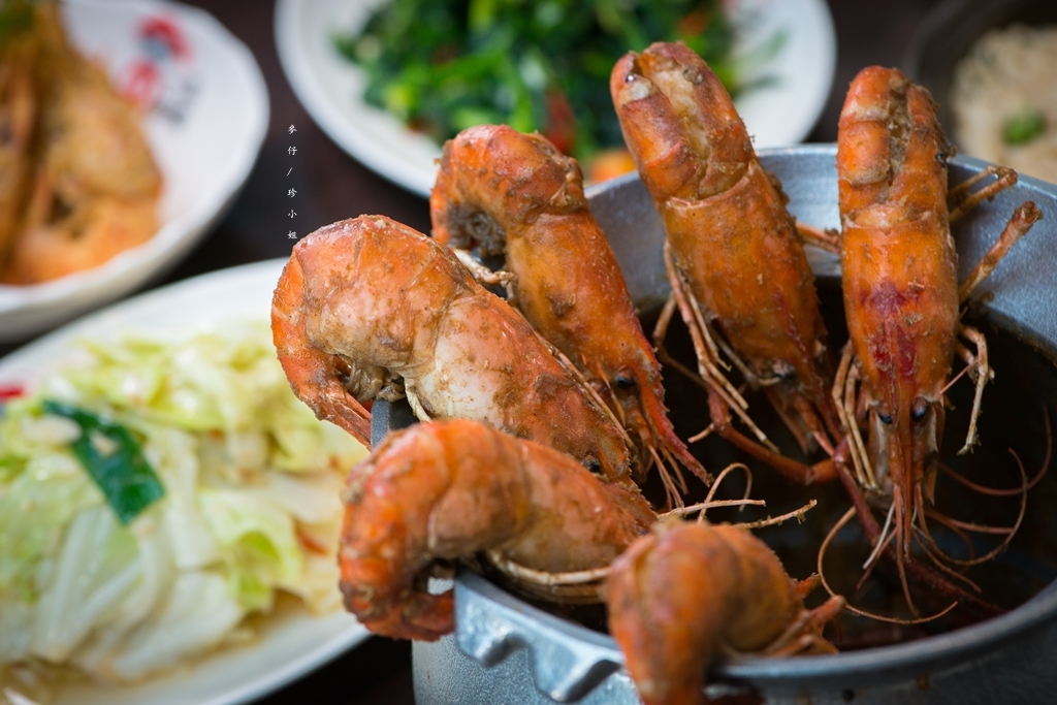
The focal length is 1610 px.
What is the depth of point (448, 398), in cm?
31.5
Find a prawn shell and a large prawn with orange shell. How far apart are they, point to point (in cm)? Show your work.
Prawn shell: at (424, 343), depth: about 31.6 cm
Large prawn with orange shell: at (904, 303), depth: about 33.4 cm
Difference across the image: about 9.9 cm
Depth difference = 33.4 - 31.6 = 1.8 cm
Total distance = sqrt(difference across the image^2 + depth difference^2) = sqrt(9.9^2 + 1.8^2) = 10.1 cm
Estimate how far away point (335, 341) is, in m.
0.323
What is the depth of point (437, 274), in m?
0.317
